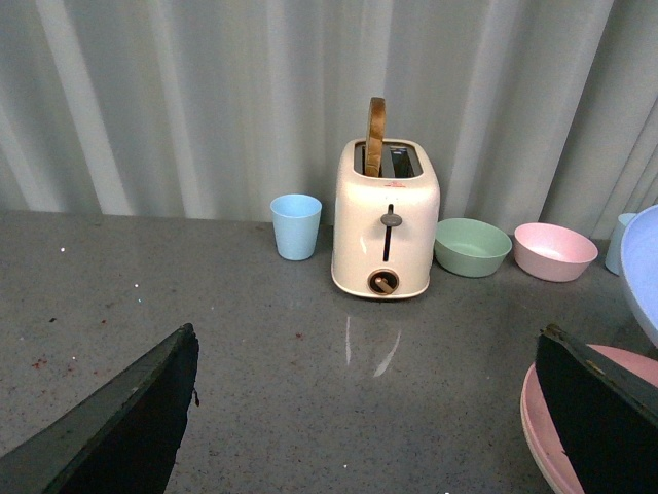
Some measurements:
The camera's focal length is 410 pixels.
forward distance from the fingertips along the gripper's pointing direction to the pink plate at pixel (551,460): 5.6 inches
L/R of the blue plate at pixel (641,237) w.r.t. gripper: Right
the blue plate at pixel (641,237) forward distance from tips along the gripper's pointing direction: 9.8 inches
the pink plate at pixel (551,460) side relative to gripper (left/right): Right
